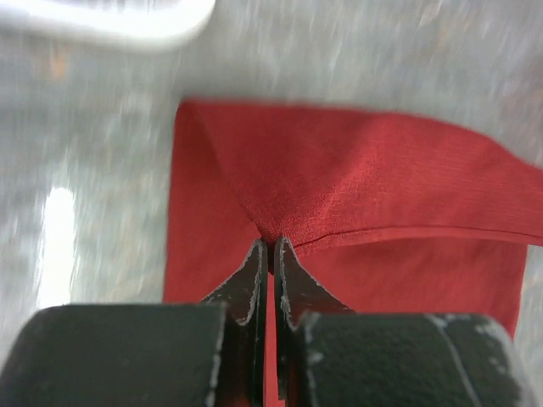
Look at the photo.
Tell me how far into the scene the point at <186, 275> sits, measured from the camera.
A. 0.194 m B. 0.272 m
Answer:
B
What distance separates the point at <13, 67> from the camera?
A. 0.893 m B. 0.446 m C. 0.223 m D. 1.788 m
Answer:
C
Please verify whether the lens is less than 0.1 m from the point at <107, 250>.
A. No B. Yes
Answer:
A
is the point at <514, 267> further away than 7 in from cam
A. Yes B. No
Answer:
A
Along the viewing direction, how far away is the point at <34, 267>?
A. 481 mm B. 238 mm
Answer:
B
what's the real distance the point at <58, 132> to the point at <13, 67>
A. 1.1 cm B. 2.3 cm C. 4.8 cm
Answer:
C
